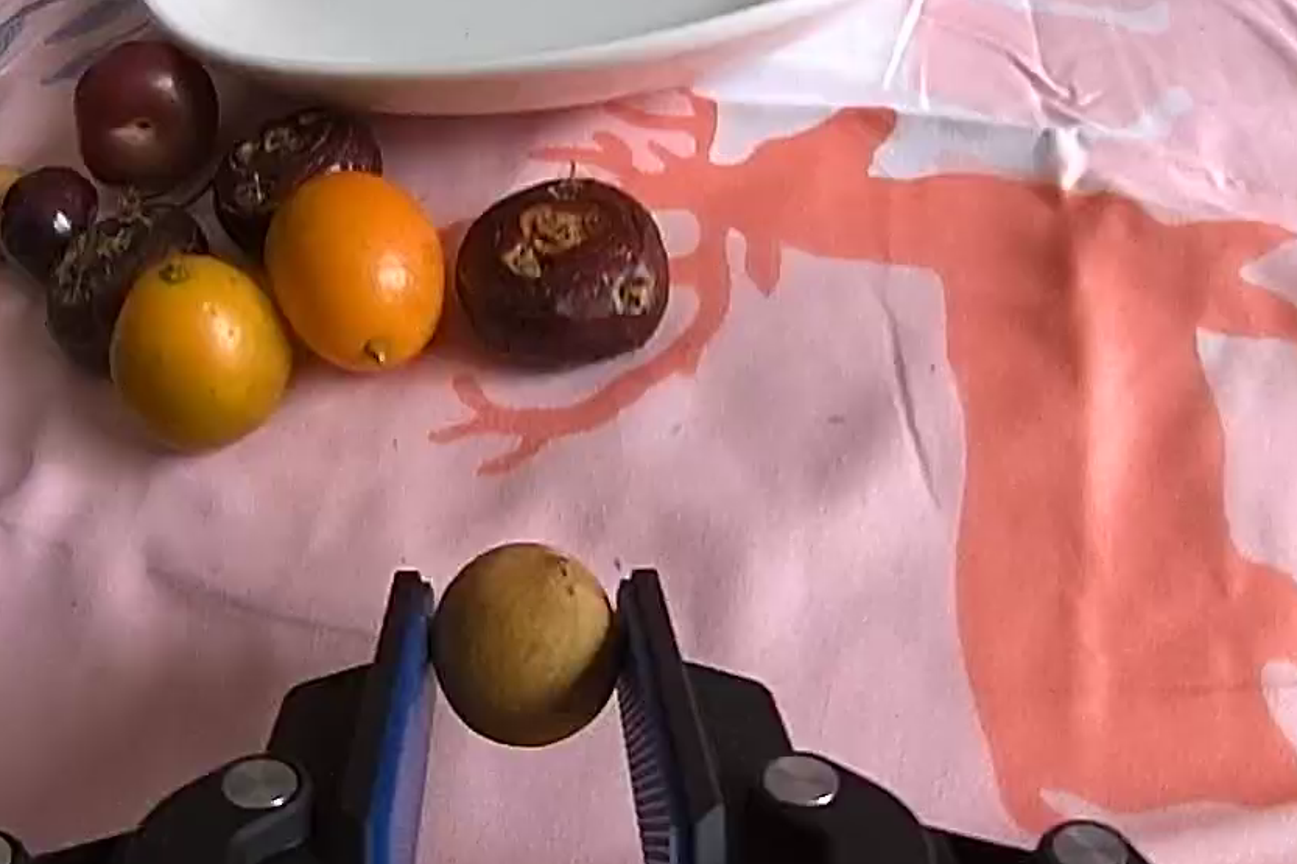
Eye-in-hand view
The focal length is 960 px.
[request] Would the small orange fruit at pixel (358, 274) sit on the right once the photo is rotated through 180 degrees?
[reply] yes
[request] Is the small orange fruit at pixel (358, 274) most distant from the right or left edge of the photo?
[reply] right
